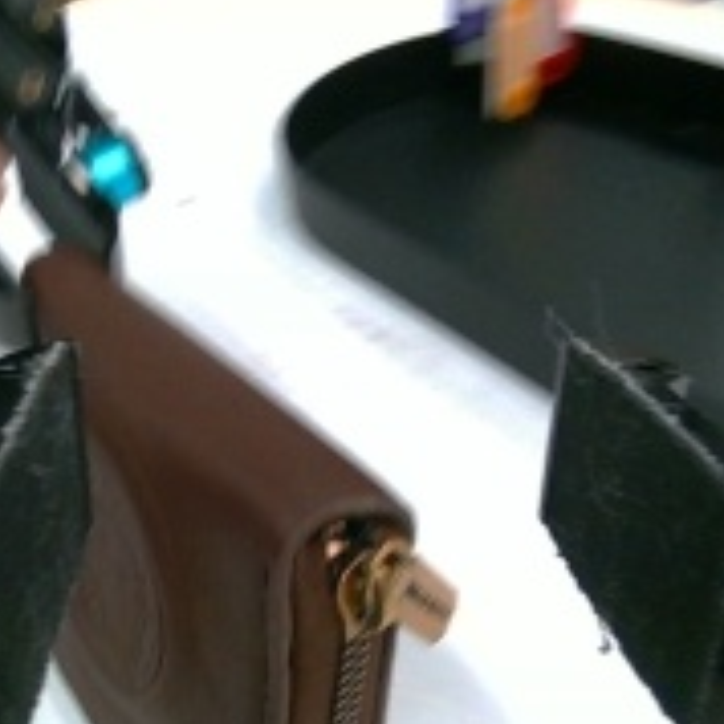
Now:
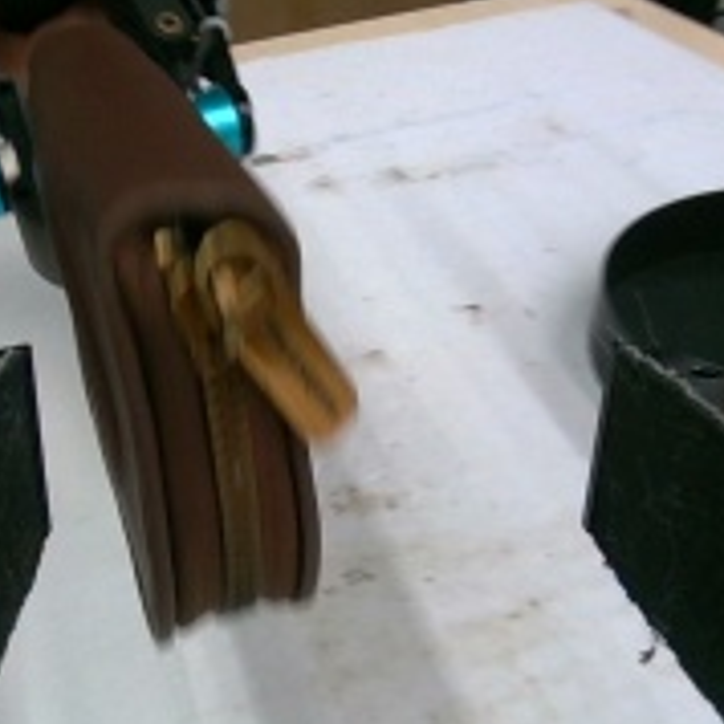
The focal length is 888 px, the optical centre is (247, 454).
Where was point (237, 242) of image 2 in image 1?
moved
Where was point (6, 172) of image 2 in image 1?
moved
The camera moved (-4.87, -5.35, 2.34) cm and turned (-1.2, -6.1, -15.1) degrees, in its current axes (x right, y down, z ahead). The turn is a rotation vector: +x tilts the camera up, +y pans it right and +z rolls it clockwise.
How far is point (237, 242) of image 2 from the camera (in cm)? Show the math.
Same point in image 1: it moved, so can't triangulate
Depth by eye ≈ 10.2 cm
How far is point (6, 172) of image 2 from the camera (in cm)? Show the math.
Same point in image 1: it moved, so can't triangulate
Depth by eye ≈ 18.9 cm
